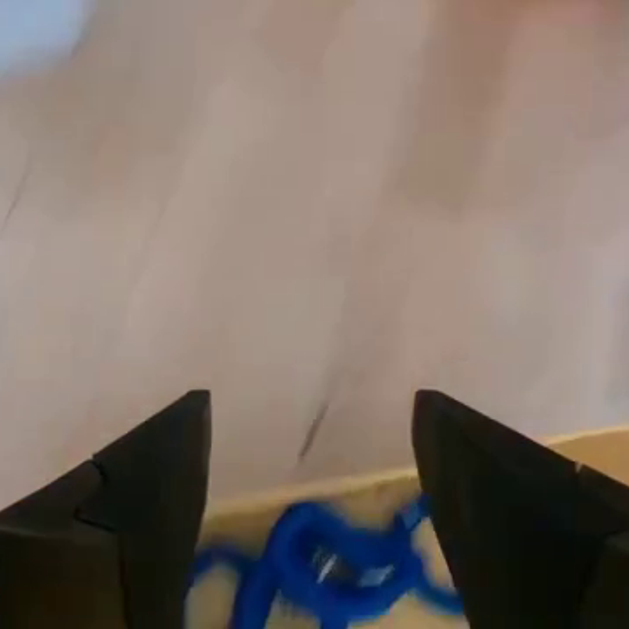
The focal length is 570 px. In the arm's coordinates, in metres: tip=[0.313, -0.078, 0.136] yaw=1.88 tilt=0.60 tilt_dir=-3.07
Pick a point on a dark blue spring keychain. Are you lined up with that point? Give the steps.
Dark blue spring keychain: pixel (341, 568)
Going straight down, the gripper lands at: (215, 439)
Gap right in the image ≈ 0.052 m
Gap up in the image ≈ -0.053 m
Image right, in the arm's axes = (cos(yaw), sin(yaw)) = (cos(1.88), sin(1.88)) = (-0.304, 0.953)
Image up, in the arm's axes = (-sin(yaw), cos(yaw)) = (-0.953, -0.304)
Move = gap right · image right + gap up · image up = 0.052 · (-0.304, 0.953) + (-0.053) · (-0.953, -0.304) = (0.035, 0.066) m
Target = tip + move = (0.313, -0.078) + (0.035, 0.066) = (0.348, -0.012) m
Length of the move = √(0.035² + 0.066²) = 0.075 m
Lined up (within 0.02 m)? 0.075 ≥ 0.02, so no
